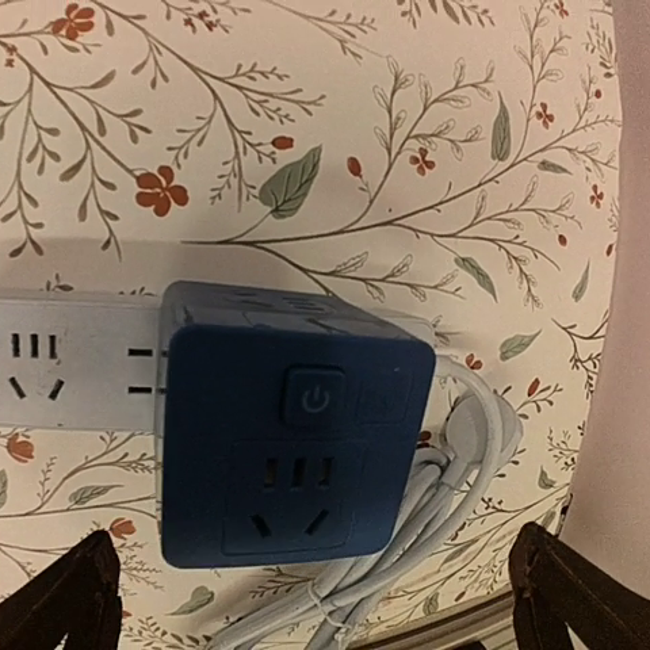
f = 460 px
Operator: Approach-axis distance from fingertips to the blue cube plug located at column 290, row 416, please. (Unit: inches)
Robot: 0.5 in from the fingertips.
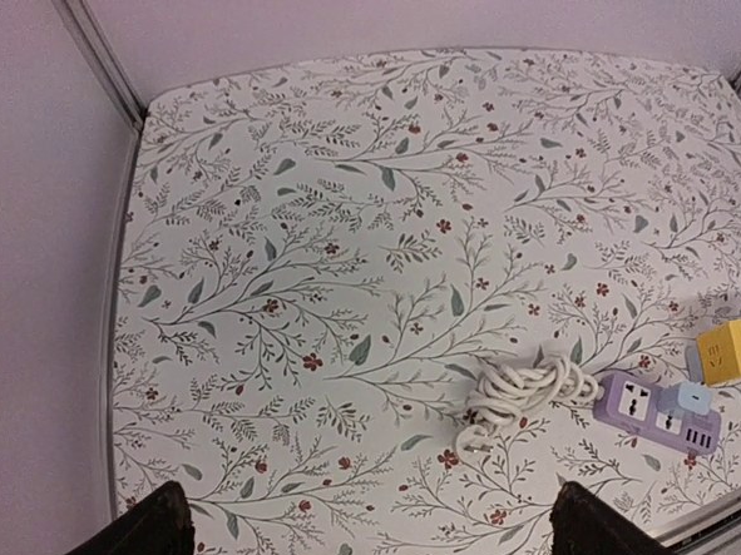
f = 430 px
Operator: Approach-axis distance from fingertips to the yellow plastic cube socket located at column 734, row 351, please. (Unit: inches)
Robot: 8.1 in from the fingertips.
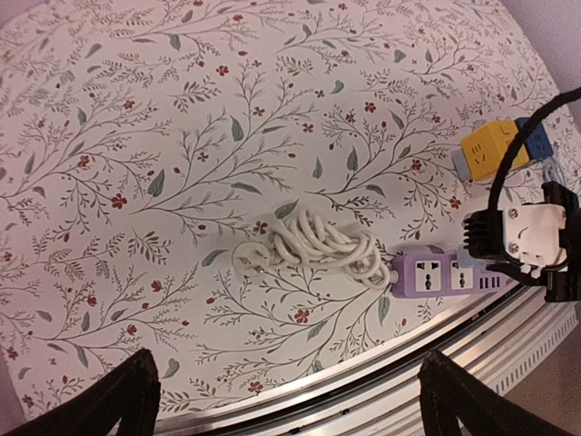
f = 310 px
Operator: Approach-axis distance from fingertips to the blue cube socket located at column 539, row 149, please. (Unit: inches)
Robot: 10.0 in from the fingertips.
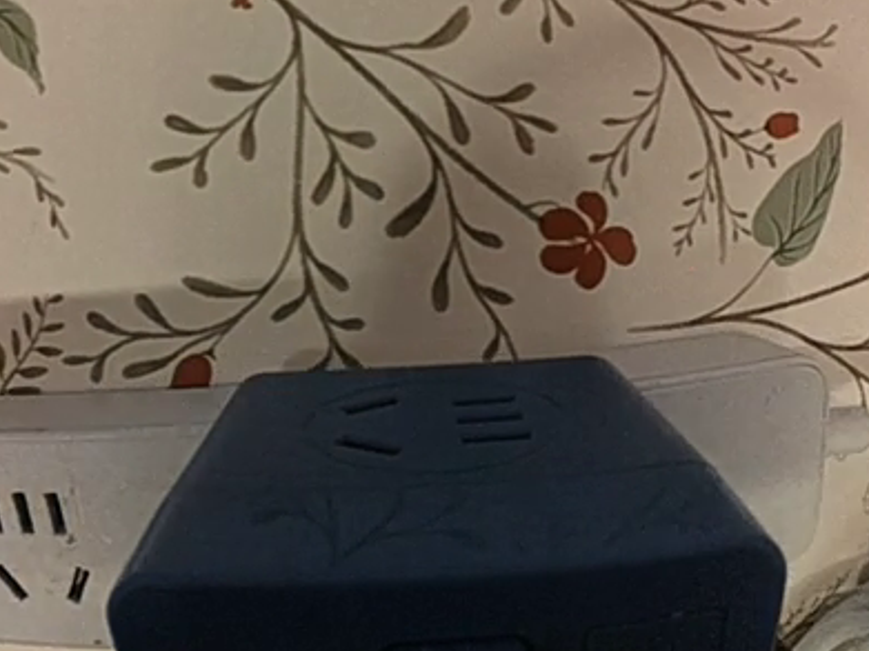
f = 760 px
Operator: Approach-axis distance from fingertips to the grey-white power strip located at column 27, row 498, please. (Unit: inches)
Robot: 0.7 in from the fingertips.
